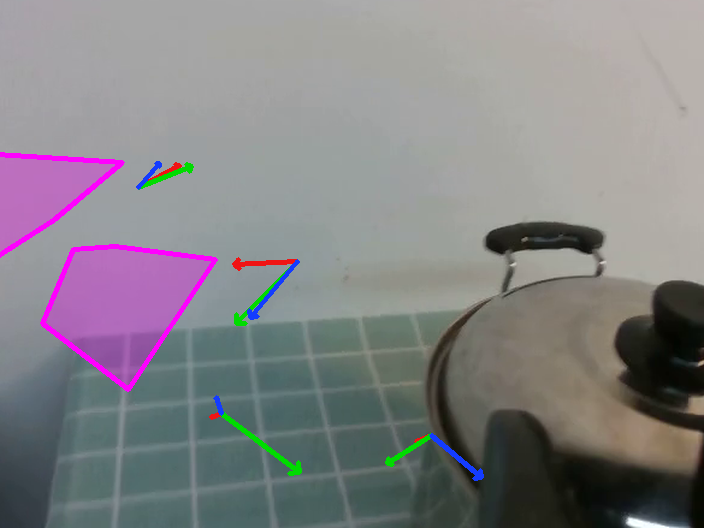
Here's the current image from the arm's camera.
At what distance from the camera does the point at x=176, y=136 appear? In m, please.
0.533
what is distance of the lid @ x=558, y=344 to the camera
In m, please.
0.380
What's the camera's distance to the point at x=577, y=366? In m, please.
0.365
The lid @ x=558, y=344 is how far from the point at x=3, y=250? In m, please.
0.416
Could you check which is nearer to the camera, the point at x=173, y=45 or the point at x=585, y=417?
point at x=585, y=417
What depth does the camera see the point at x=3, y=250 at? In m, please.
0.554
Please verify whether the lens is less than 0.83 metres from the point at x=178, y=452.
yep
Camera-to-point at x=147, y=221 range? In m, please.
0.567
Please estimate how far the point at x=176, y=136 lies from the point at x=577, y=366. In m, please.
0.327
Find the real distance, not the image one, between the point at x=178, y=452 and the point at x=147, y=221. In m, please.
0.181
